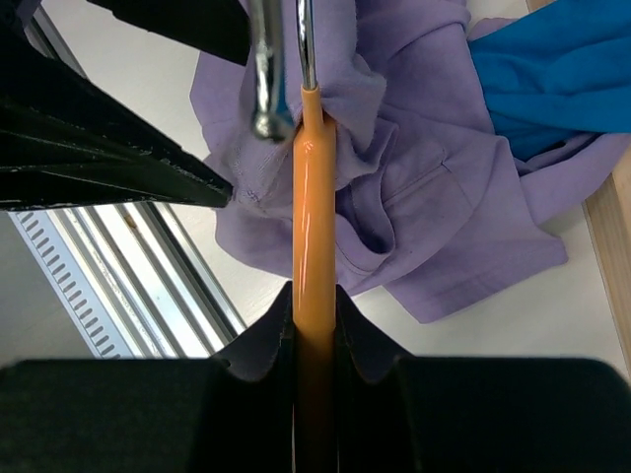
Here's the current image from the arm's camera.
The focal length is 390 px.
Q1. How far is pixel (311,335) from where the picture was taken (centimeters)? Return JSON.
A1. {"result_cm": 9.6}

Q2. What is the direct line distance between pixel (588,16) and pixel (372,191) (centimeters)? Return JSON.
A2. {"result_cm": 16.2}

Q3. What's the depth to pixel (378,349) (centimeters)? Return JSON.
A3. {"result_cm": 8.3}

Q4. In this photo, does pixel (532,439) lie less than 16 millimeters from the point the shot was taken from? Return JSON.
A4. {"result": false}

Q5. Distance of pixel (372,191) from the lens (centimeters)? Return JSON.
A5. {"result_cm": 26.8}

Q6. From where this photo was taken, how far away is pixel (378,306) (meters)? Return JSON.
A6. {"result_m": 0.339}

